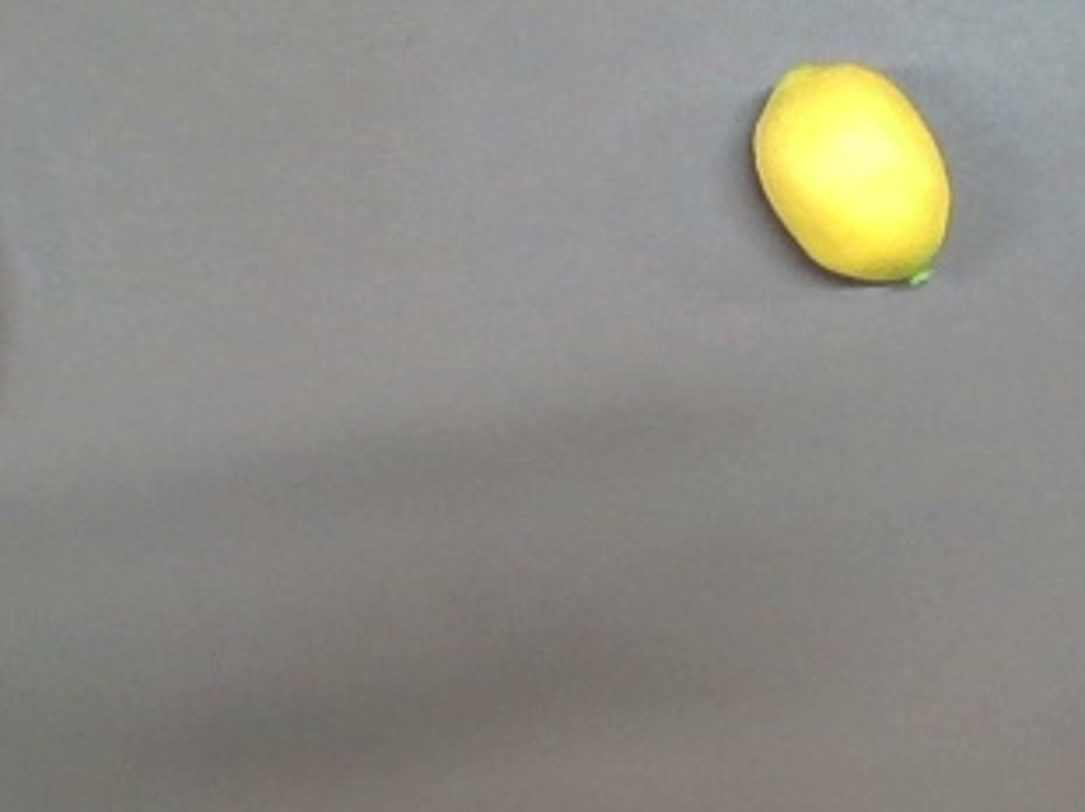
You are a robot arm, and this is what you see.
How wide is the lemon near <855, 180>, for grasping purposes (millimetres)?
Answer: 70 millimetres
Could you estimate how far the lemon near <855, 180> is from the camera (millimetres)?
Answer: Estimated at 491 millimetres.
